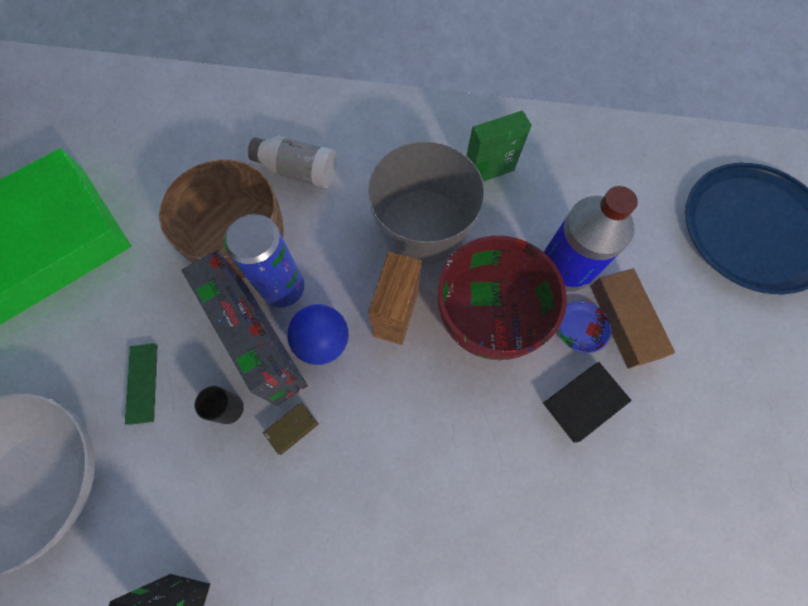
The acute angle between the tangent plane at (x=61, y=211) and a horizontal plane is 0 deg.
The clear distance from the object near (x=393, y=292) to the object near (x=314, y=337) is 2.6 centimeters.
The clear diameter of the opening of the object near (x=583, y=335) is 5.9 centimeters.
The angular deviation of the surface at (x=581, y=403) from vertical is 90 deg.
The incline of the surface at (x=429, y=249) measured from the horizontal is 84 deg.
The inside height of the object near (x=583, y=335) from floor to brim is 0.8 centimeters.
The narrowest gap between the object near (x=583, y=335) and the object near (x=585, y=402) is 1.2 centimeters.
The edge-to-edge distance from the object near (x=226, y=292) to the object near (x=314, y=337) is 0.7 centimeters.
